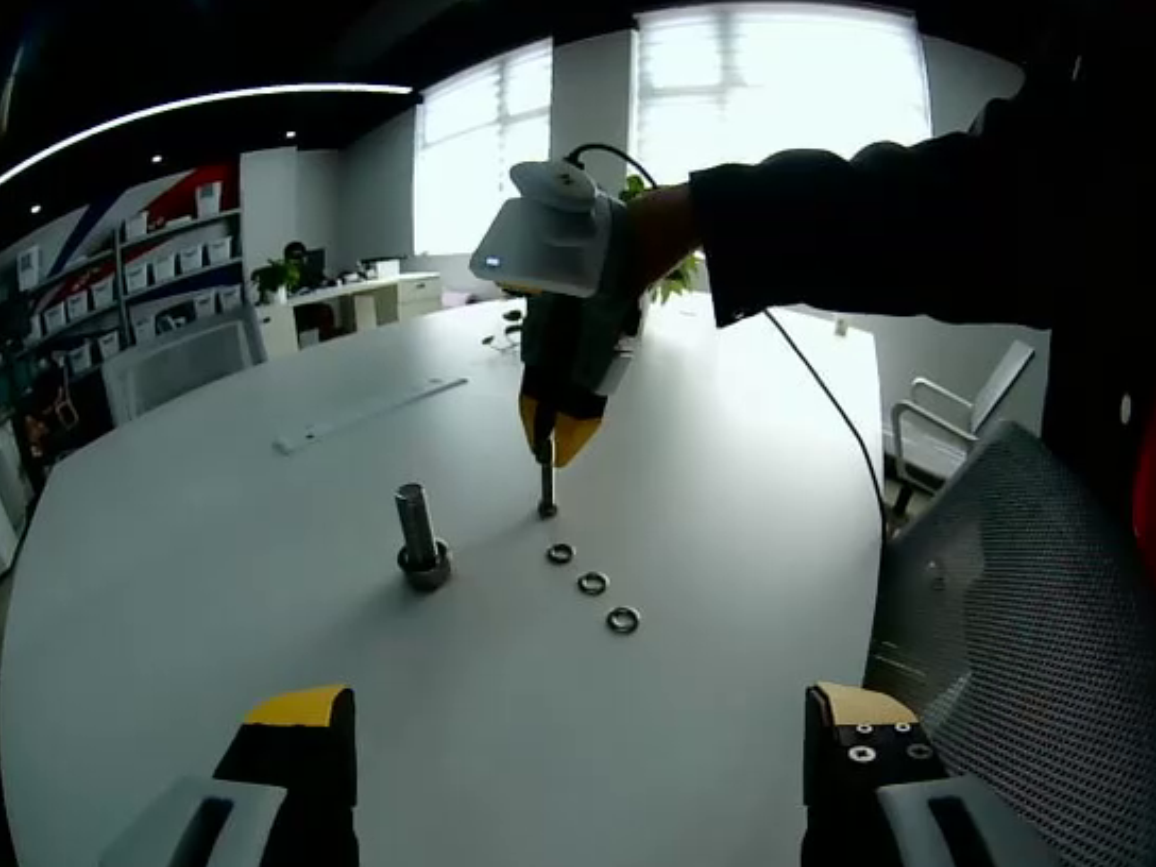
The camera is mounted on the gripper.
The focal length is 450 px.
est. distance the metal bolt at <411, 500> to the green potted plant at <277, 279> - 128.9 inches
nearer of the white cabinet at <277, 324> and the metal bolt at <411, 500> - The metal bolt
